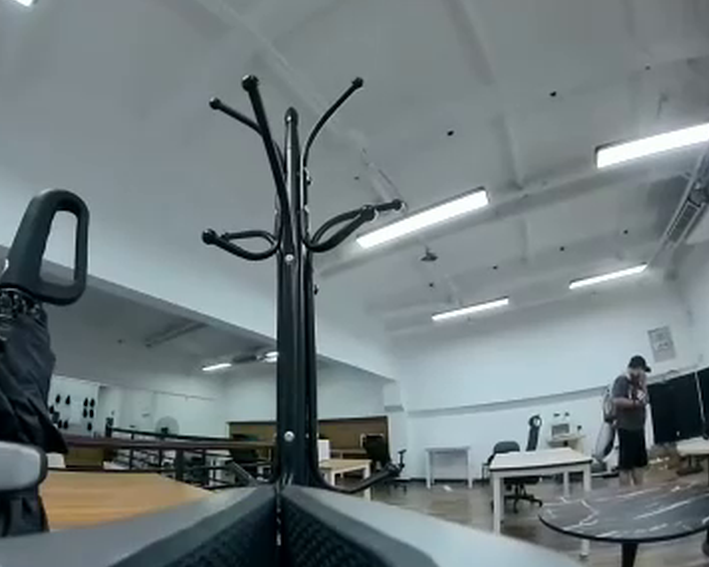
> Find the distance between the rack at <285, 319> and the camera. [metres] Answer in a sentence.
I'd estimate 0.40 m.
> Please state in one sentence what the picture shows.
The picture shows a large, bright workspace with a black coat stand in the foreground and furniture and a standing person in the background.
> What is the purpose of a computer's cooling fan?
A cooling fan moves air through the computer to carry heat away from its components.
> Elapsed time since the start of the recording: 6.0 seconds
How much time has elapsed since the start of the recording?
The elapsed time is 6.0 seconds.
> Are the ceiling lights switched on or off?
The ceiling lights are switched on.
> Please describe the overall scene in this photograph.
The photograph shows a spacious indoor room with white walls and a high ceiling, viewed from a low angle. A black stand with curved hooks rises in the foreground, and tables and office chairs are placed farther back. A person wearing a cap and a backpack stands toward the right side.
